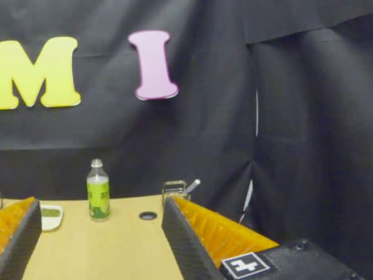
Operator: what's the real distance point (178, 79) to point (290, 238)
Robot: About 0.881 m
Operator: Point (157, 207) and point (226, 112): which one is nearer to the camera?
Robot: Point (157, 207)
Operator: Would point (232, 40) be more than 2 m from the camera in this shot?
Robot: No
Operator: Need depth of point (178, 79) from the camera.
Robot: About 0.993 m
